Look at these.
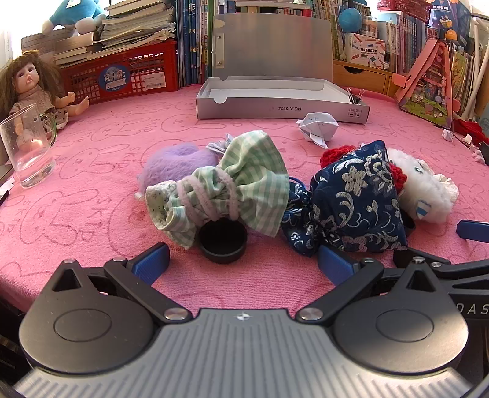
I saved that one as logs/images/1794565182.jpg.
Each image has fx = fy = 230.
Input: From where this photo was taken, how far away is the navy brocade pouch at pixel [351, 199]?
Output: I'd say 13.9 cm.
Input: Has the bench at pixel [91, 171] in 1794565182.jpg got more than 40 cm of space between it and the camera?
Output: no
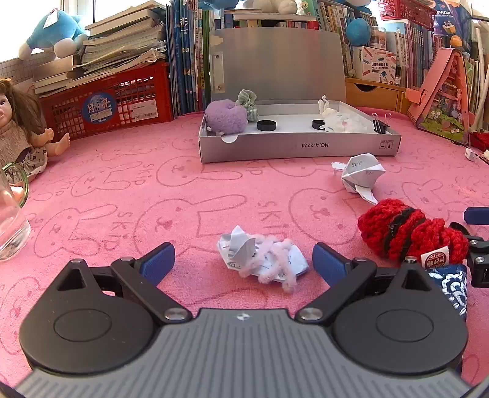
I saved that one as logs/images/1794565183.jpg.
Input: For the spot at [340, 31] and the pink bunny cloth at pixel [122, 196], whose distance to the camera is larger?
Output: the spot at [340, 31]
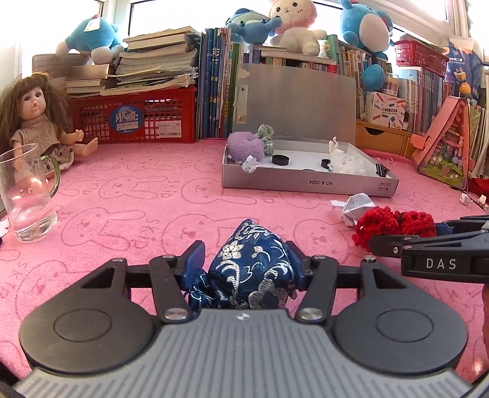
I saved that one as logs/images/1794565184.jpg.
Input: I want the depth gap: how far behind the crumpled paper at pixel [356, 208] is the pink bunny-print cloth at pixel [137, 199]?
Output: Roughly 4.8 cm.
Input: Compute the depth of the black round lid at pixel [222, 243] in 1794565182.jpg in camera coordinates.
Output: That's 15.4 cm.
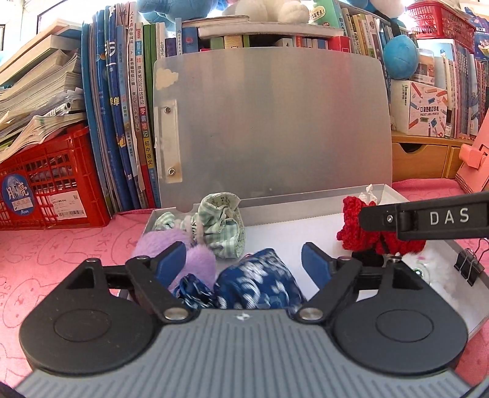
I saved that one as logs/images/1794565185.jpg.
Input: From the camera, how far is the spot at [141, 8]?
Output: Its depth is about 22.3 cm.
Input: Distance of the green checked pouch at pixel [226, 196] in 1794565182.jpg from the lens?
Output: I'd estimate 14.9 cm.
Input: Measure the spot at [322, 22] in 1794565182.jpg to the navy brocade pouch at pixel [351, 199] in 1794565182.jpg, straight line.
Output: Looks like 58.4 cm.
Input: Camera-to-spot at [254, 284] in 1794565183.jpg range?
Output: That's 14.3 cm.
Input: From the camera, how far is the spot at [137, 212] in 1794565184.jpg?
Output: It's roughly 26.2 cm from the lens.
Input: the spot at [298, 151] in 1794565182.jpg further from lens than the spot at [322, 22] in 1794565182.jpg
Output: no
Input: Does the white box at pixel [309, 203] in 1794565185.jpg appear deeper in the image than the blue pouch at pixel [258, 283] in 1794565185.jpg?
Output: yes
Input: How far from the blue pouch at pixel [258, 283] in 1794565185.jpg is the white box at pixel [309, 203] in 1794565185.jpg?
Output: Looks like 15.0 cm.
